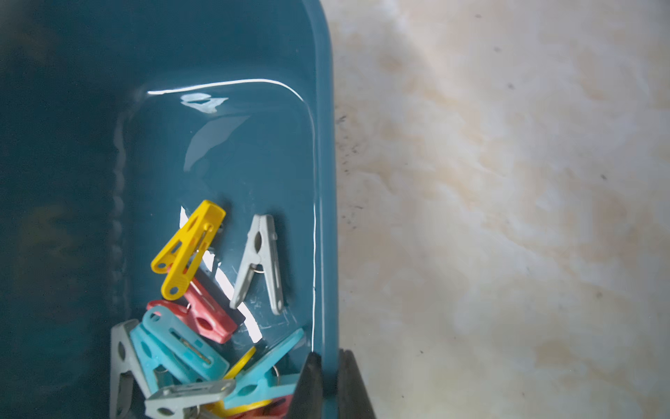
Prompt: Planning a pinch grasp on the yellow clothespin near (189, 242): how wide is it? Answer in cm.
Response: about 2.1 cm

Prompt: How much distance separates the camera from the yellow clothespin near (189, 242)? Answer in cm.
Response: about 13.5 cm

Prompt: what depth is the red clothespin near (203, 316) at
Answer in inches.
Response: about 5.5 in

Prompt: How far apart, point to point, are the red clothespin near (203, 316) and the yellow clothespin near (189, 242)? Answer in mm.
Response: about 42 mm

